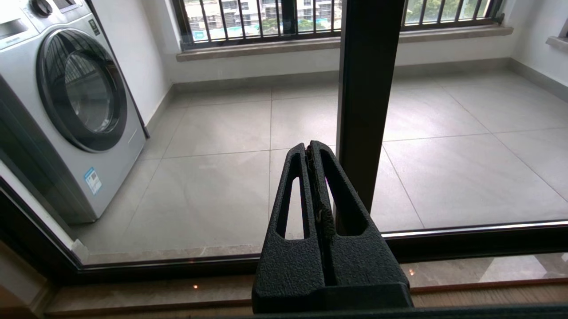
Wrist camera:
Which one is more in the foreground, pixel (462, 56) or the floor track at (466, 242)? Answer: floor track at (466, 242)
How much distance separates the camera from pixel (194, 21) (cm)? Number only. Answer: 206.3
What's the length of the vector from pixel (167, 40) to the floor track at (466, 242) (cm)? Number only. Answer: 208.0
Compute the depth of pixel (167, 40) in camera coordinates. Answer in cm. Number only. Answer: 197.0
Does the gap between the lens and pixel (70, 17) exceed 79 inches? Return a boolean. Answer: false
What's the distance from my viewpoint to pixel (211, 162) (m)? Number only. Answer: 1.537
